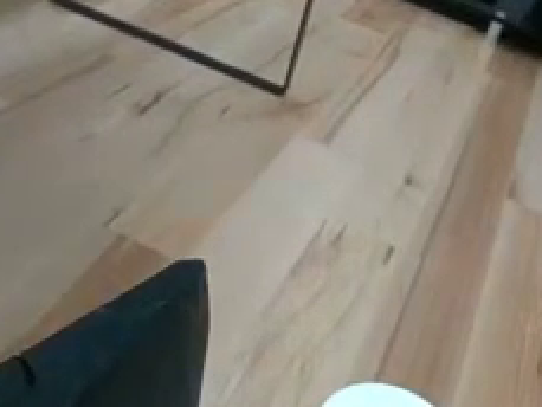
Depth to the spot at 22,268, please.
(A) 10.6 cm
(B) 32.3 cm
(C) 22.2 cm
(D) 15.3 cm
B
What is the distance between the camera and the spot at 356,403?
(A) 19.0 cm
(B) 12.1 cm
(C) 5.0 cm
(D) 7.8 cm
A
which one closer to camera, the spot at 157,53 or the spot at 249,382?
(A) the spot at 249,382
(B) the spot at 157,53
A
Work out whether the spot at 382,270 or the spot at 110,112 is the more distant one.
(A) the spot at 110,112
(B) the spot at 382,270
A
